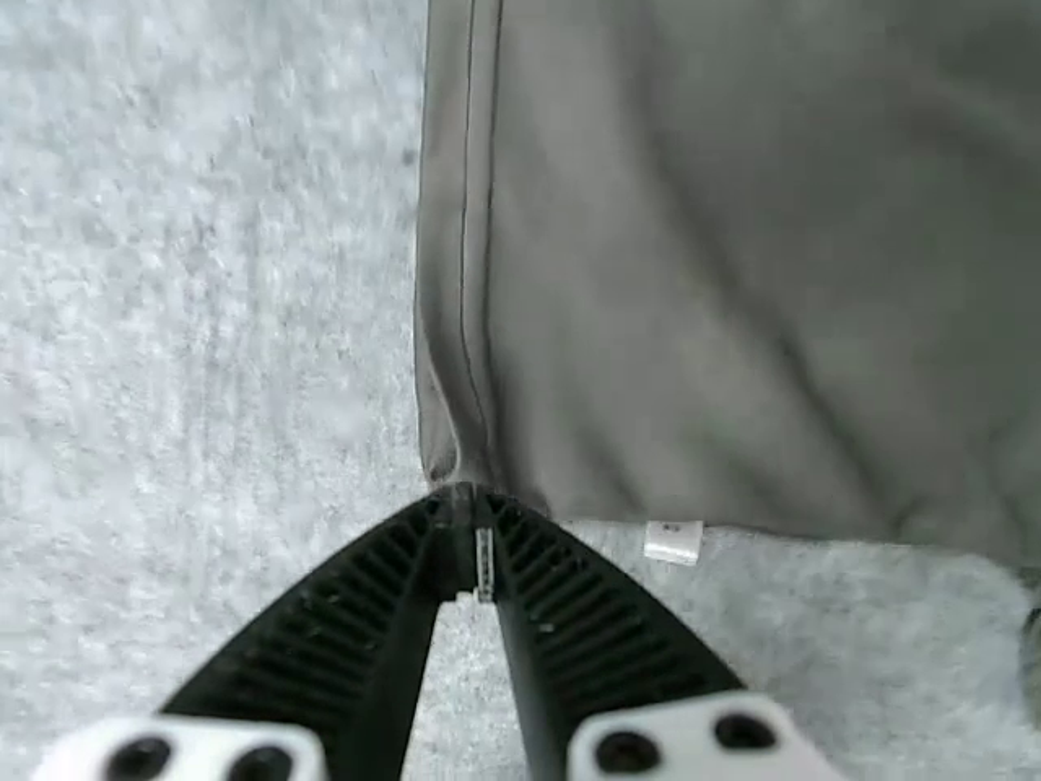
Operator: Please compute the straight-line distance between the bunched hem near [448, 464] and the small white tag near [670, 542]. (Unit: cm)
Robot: It's about 7.1 centimeters.
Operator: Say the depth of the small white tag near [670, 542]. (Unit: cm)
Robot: Approximately 22.2 centimeters.
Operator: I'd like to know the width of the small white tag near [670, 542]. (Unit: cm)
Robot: Just about 1.7 centimeters.
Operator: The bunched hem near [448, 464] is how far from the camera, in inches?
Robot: Somewhere near 8.3 inches.
